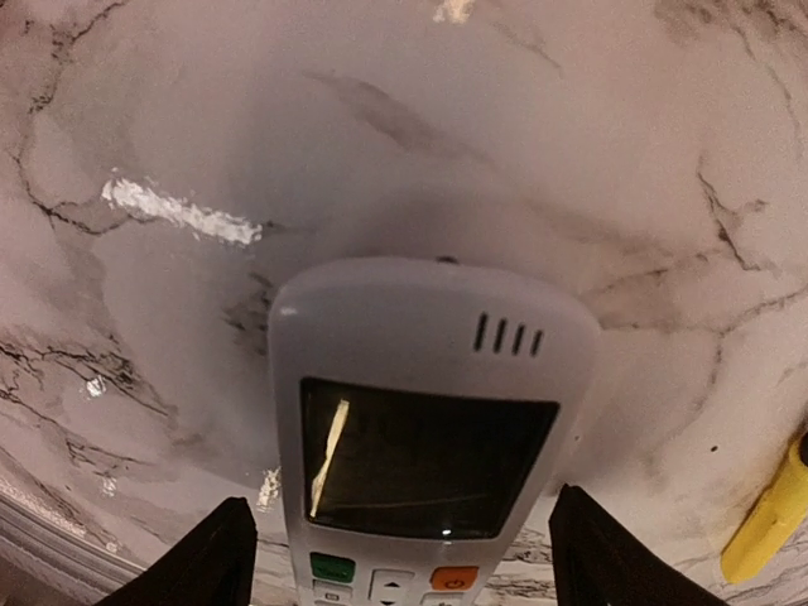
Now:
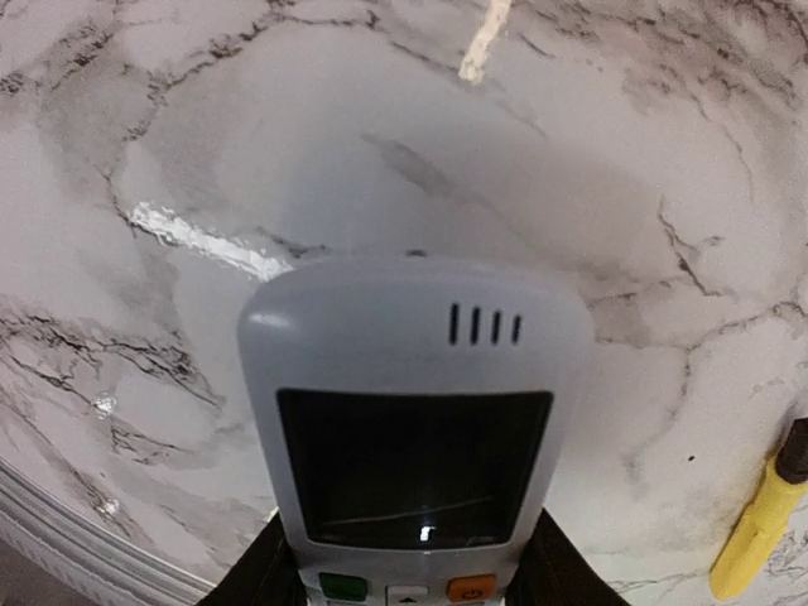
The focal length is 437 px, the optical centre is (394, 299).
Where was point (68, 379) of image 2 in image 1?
[14, 391]
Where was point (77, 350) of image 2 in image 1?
[16, 360]
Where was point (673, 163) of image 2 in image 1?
[715, 109]
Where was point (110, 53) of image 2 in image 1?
[11, 11]
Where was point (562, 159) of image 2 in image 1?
[581, 100]
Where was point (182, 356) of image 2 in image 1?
[123, 363]
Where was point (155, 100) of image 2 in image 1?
[60, 58]
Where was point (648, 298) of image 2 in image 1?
[681, 275]
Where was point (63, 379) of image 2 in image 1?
[9, 391]
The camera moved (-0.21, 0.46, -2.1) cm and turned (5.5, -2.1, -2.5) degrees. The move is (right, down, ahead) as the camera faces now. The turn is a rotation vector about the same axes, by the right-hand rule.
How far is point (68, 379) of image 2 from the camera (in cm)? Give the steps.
Same point in image 1: (14, 391)
Lens distortion: too large to triangulate
Depth by eye: about 11.4 cm
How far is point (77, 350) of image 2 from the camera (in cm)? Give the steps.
Same point in image 1: (16, 360)
Lens distortion: too large to triangulate
Depth by eye: about 10.9 cm
